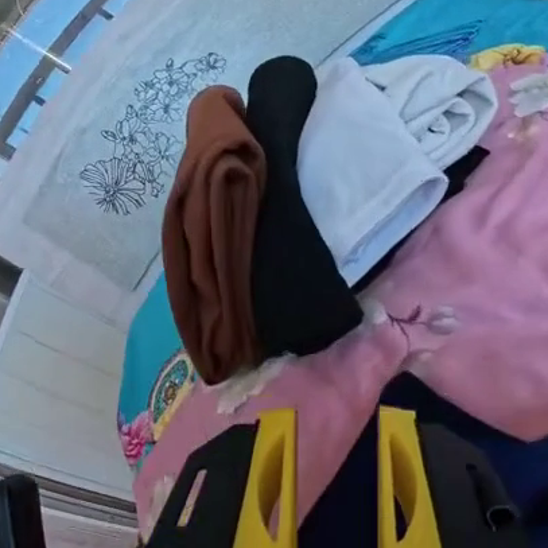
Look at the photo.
the spot at pixel x=381, y=93 depth estimate (millimeters) = 275
nearest pick (the spot at pixel x=243, y=512, the spot at pixel x=18, y=333) = spot at pixel x=243, y=512
nearer of the spot at pixel x=247, y=395 and the spot at pixel x=193, y=190 = spot at pixel x=193, y=190
sensor-to-spot at pixel x=345, y=152 distance (millimeters) = 280
